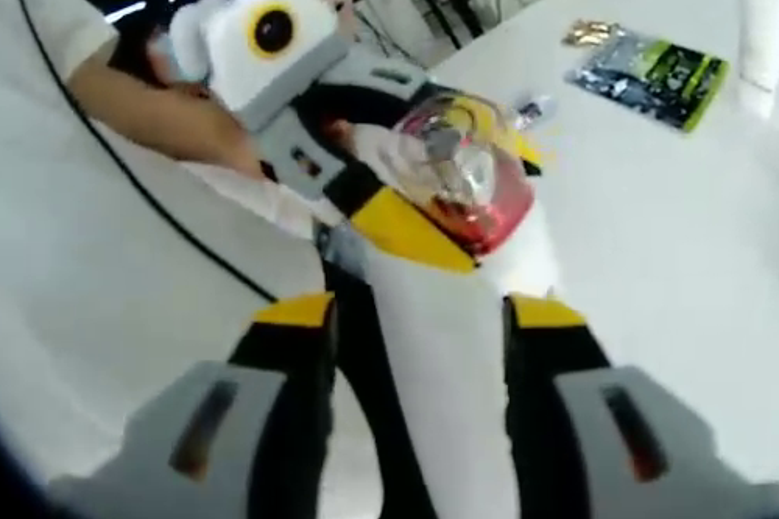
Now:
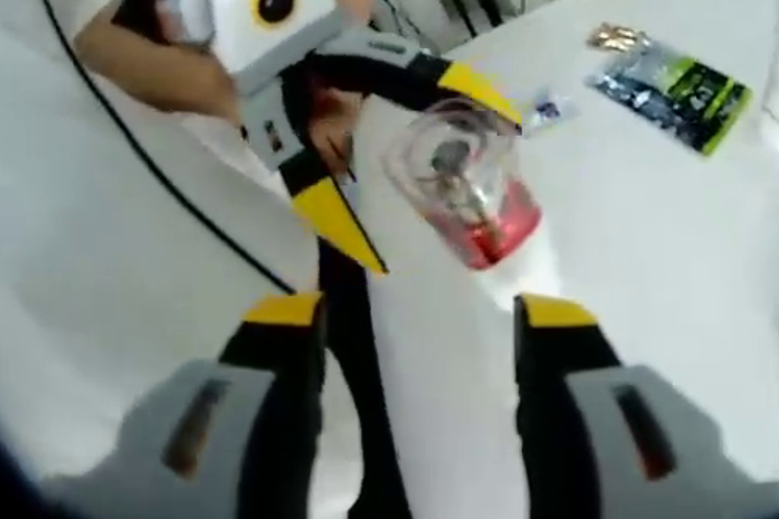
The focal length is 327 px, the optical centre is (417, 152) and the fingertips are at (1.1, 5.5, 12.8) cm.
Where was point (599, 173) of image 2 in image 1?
[584, 163]
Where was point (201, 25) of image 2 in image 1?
[196, 63]
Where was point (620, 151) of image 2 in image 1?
[604, 141]
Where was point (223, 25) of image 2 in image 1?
[220, 59]
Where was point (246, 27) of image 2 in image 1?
[245, 59]
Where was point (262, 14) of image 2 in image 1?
[260, 44]
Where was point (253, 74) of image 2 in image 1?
[256, 109]
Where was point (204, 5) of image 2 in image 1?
[197, 40]
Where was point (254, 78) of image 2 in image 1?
[259, 114]
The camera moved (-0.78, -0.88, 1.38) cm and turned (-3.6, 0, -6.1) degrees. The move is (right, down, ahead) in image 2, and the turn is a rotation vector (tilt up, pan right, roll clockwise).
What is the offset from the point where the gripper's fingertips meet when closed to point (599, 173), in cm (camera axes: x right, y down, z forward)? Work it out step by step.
In image 1: (584, 163)
Lens distortion: too large to triangulate
Estimated depth ≈ 24.3 cm
Right of the camera ≈ 15.1 cm
Down from the camera ≈ 1.7 cm
Offset = (right, down, depth) - fingertips = (15.1, 1.7, 24.3) - (1.1, 5.5, 12.8) = (14.0, -3.8, 11.5) cm
If I closed now, would that point be between the fingertips? no
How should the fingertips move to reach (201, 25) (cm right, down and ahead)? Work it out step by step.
In image 1: (196, 63)
Lens distortion: too large to triangulate
Estimated depth ≈ 14.9 cm
Right of the camera ≈ -12.5 cm
Down from the camera ≈ -7.4 cm
Offset = (right, down, depth) - fingertips = (-12.5, -7.4, 14.9) - (1.1, 5.5, 12.8) = (-13.6, -12.9, 2.1) cm
If I closed now, would that point be between the fingertips? no
